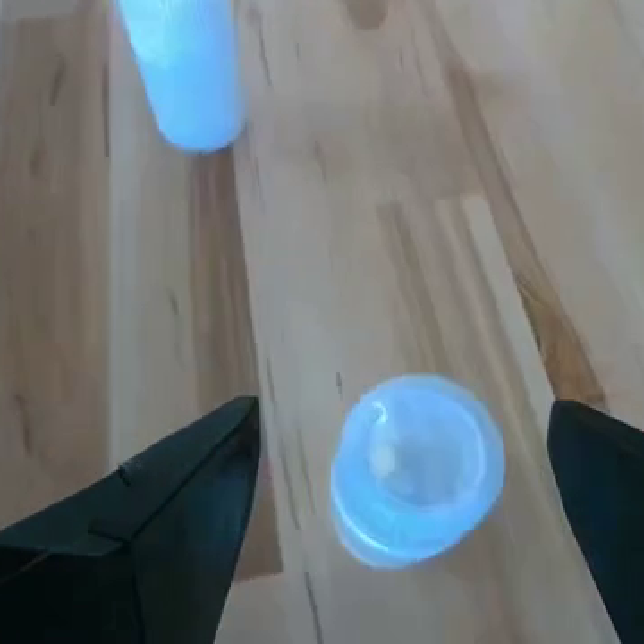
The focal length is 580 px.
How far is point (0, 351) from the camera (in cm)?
17.6
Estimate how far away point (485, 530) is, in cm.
16.2
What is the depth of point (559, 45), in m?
0.251
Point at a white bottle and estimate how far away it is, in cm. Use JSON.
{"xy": [183, 29], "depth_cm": 16.9}
